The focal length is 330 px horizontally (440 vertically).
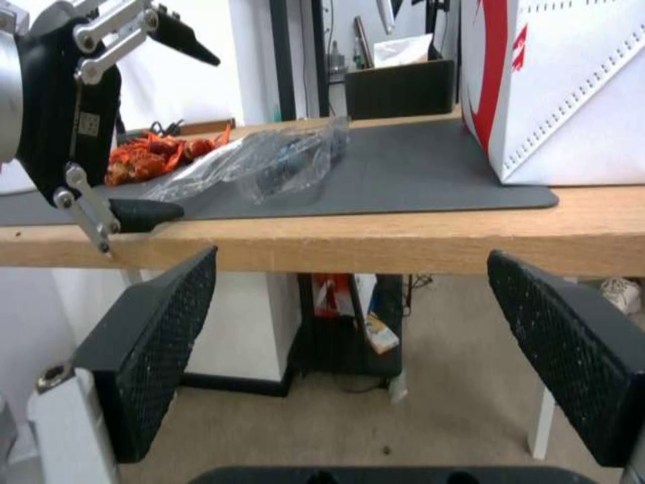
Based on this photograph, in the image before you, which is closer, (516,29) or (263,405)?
(516,29)

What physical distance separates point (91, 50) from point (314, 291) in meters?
1.16

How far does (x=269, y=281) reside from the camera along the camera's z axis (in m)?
1.10

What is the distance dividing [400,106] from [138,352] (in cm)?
69.6

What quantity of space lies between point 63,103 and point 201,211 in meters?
0.12

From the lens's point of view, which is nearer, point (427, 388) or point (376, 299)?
point (427, 388)

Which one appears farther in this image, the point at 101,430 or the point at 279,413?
the point at 279,413

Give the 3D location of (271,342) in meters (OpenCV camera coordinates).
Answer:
(-0.185, 0.255, 1.158)

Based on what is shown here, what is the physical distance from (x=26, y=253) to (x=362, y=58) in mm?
2514

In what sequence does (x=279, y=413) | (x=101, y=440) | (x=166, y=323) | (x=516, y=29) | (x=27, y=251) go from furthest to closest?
(x=279, y=413)
(x=27, y=251)
(x=516, y=29)
(x=166, y=323)
(x=101, y=440)

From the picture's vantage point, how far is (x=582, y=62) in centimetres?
22.1

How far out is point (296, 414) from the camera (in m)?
1.14

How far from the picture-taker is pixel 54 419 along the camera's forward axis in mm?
59

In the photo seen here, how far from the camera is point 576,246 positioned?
0.614 feet

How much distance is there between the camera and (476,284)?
1647 mm

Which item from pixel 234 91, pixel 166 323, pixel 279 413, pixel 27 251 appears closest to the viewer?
pixel 166 323

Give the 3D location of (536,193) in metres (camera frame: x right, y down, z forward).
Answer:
(0.158, -0.030, 0.241)

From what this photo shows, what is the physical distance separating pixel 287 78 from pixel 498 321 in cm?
114.7

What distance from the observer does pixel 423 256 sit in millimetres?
213

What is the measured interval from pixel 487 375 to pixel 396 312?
1.227 feet

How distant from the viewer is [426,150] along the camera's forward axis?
1.312 ft

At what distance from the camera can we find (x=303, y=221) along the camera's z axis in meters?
0.26

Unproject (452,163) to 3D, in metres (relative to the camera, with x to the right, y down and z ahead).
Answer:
(0.134, -0.066, 0.339)
